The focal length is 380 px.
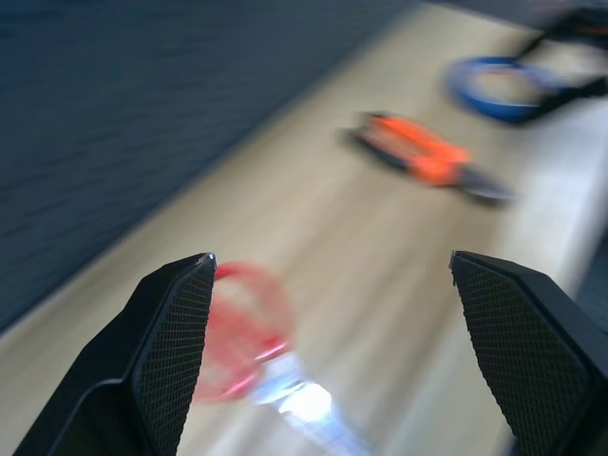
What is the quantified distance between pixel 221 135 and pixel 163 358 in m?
0.28

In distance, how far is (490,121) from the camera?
0.38 m

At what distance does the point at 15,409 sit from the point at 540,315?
0.920 ft

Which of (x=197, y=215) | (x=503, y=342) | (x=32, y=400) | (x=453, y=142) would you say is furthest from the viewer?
(x=453, y=142)

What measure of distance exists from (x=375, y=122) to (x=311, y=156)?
81mm

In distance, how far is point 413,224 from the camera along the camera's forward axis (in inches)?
11.97

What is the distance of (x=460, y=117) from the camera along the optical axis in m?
0.39

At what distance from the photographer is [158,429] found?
0.07 meters

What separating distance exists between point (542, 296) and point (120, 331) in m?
0.08

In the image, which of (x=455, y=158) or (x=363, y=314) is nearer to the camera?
(x=363, y=314)

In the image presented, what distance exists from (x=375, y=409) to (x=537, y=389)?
174 mm

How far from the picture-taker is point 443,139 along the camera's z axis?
1.193ft

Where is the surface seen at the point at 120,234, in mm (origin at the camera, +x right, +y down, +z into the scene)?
(-139, 3, 283)

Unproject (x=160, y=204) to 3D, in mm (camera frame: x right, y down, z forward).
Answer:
(-116, -20, 301)

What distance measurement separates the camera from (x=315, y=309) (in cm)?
26.2

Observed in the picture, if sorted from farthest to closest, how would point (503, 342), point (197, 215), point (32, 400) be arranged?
point (197, 215) > point (32, 400) > point (503, 342)

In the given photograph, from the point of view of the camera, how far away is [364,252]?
289 millimetres

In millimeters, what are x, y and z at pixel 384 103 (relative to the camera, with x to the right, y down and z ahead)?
(86, -135, 398)

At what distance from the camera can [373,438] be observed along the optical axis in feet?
0.71

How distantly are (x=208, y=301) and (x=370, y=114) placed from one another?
0.33m

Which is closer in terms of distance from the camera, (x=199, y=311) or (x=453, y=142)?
(x=199, y=311)

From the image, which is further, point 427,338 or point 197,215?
point 197,215

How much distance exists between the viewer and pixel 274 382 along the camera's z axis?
0.23 meters
